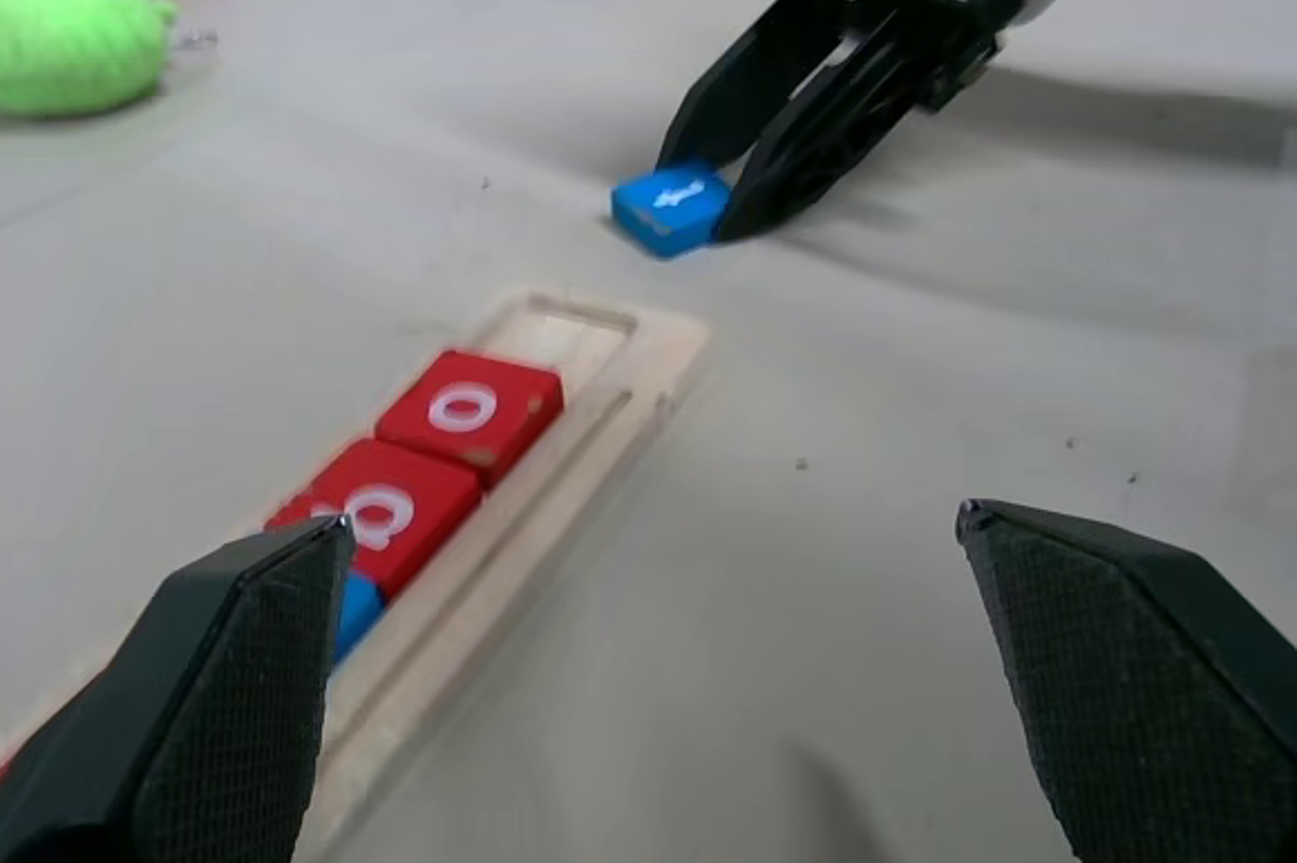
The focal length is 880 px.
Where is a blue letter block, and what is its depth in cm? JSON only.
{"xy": [667, 209], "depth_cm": 24.7}
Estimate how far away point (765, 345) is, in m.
0.210
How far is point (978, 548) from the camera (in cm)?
10.0
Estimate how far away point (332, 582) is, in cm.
9.9
